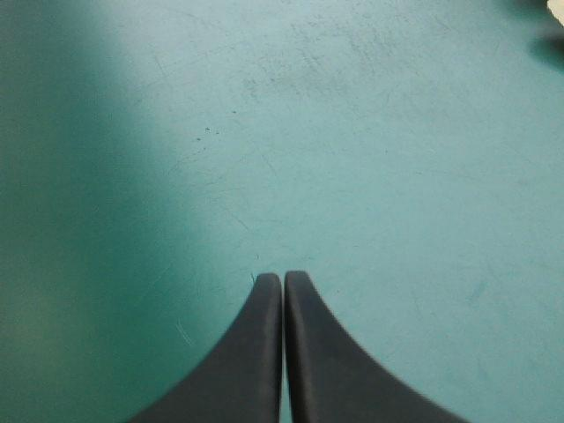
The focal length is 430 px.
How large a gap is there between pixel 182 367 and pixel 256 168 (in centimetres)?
15.8

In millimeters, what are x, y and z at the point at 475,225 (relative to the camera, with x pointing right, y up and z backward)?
(139, -25, -310)

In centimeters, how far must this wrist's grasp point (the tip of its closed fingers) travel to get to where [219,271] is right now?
18.6

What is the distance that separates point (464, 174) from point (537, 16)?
238 millimetres

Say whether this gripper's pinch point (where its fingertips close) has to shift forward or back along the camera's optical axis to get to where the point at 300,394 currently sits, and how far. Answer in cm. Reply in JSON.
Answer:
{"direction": "back", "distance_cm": 4.9}

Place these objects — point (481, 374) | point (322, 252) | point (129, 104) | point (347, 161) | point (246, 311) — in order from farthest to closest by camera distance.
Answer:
1. point (129, 104)
2. point (347, 161)
3. point (322, 252)
4. point (481, 374)
5. point (246, 311)

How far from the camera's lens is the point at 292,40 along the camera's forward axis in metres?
0.453

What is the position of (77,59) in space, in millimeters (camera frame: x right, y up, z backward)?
(-206, 134, -452)

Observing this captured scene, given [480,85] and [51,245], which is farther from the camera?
[480,85]

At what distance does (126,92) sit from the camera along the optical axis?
417 millimetres

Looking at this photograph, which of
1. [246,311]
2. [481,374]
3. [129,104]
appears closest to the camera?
[246,311]

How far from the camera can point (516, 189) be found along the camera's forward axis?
32.7 cm

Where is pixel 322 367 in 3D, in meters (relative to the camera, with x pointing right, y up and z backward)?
(0.007, -0.030, -0.073)

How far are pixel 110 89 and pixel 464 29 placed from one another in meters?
0.358

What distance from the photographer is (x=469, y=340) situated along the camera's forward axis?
263 millimetres

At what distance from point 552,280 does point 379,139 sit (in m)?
0.158

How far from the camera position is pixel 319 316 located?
3.58 inches

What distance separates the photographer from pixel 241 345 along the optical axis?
0.081 metres

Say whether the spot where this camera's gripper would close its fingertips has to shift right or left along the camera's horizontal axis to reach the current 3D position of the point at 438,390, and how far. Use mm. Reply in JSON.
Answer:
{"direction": "right", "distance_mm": 89}

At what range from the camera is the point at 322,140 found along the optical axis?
36.7 cm

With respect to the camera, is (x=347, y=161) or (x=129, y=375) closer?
(x=129, y=375)

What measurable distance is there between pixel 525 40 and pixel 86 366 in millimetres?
468

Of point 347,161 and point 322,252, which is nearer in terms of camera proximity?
point 322,252

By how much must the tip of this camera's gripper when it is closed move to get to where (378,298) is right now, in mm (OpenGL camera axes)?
(63, -39, -162)

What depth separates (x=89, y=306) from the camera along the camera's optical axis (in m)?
0.289

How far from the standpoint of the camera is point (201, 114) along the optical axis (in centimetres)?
39.4

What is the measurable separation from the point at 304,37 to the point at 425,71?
0.129 metres
